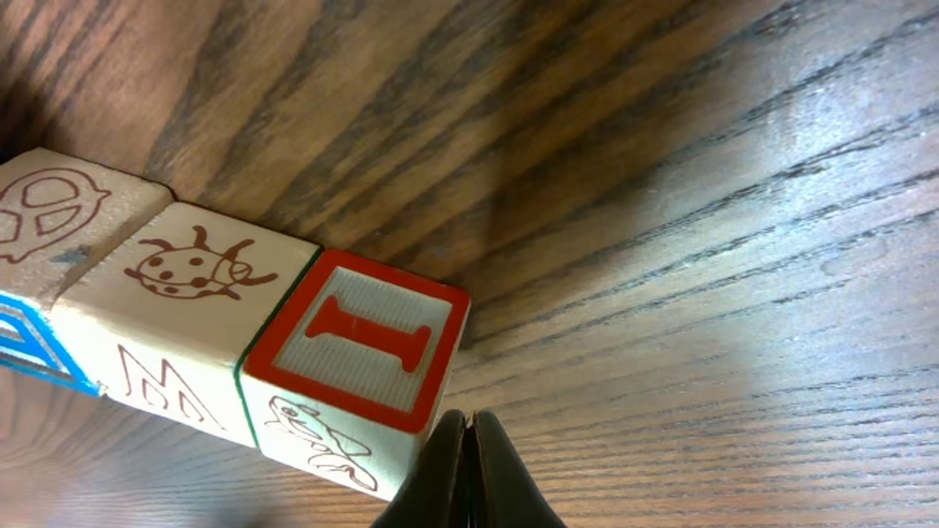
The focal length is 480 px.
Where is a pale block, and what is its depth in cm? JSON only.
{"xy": [162, 316], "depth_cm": 7.4}
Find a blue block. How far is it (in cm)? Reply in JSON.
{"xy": [34, 354], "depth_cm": 8.4}
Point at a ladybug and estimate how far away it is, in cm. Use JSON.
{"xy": [191, 272], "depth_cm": 8.1}
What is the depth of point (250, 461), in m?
0.181
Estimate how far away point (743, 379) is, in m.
0.090
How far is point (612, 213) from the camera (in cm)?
7.2
